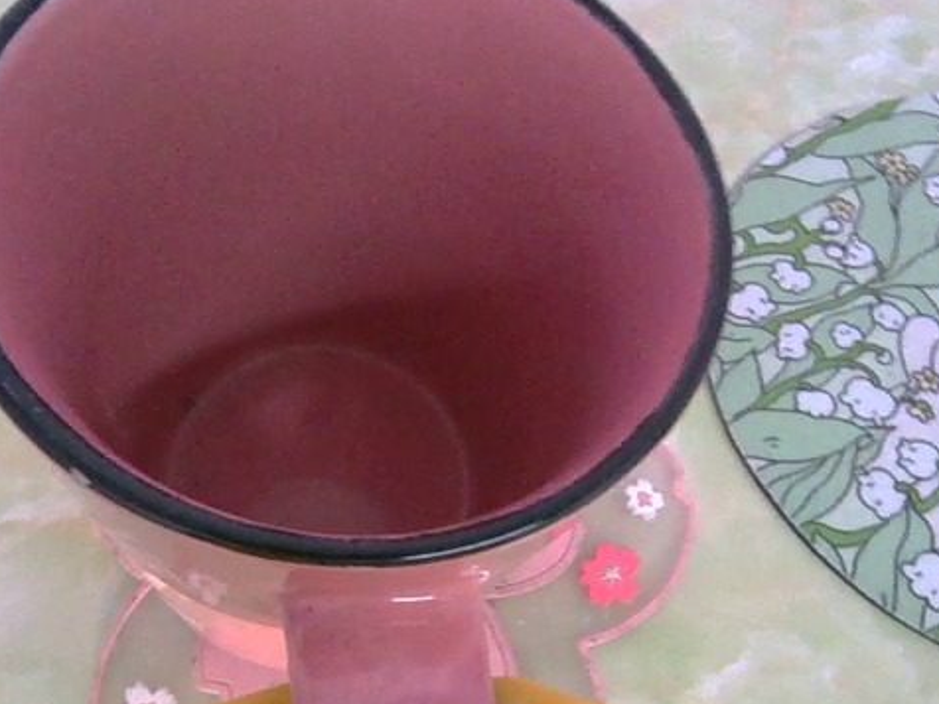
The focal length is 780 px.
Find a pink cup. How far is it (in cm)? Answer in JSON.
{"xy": [332, 249], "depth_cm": 13.6}
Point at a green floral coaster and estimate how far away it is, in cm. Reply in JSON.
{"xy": [870, 371], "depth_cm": 20.4}
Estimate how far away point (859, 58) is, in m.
0.250
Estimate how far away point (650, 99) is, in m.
0.091
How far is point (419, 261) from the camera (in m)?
0.132
